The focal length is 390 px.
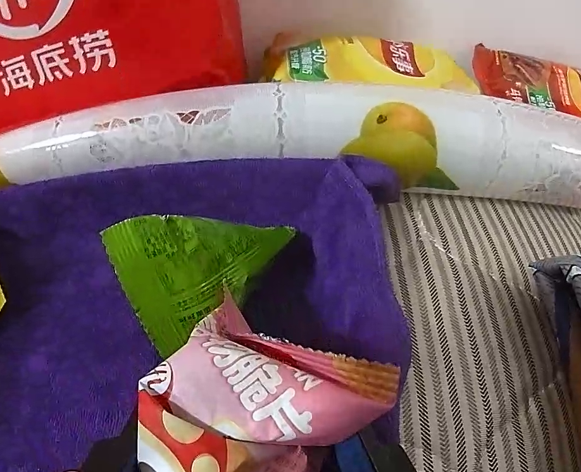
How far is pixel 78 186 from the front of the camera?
0.195m

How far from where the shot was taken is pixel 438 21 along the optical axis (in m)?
0.299

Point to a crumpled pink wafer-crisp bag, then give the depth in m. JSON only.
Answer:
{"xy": [242, 434], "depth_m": 0.076}

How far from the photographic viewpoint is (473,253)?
0.206 metres

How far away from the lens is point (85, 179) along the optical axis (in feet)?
0.637

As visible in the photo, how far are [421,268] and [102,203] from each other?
17.5 cm

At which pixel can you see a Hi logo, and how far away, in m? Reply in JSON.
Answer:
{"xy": [64, 4], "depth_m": 0.168}

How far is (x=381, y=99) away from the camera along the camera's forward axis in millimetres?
190

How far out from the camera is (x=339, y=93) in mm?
191

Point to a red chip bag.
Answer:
[552,86]

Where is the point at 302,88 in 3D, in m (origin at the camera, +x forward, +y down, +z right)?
(0.193, -0.077, 0.008)

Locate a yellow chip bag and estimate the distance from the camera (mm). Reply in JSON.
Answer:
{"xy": [368, 61], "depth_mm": 255}

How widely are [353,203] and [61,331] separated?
15.2cm

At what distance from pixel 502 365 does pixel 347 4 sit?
0.968 feet

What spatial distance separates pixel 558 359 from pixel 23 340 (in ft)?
0.906

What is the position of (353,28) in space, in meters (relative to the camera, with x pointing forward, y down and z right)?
(0.307, -0.185, 0.059)

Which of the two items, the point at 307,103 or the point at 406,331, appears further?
the point at 307,103

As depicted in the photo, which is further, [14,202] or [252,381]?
[14,202]

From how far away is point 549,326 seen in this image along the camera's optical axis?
0.173 meters

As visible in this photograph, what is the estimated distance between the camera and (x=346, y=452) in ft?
0.289

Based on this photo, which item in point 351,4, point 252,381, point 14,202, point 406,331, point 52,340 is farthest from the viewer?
point 351,4
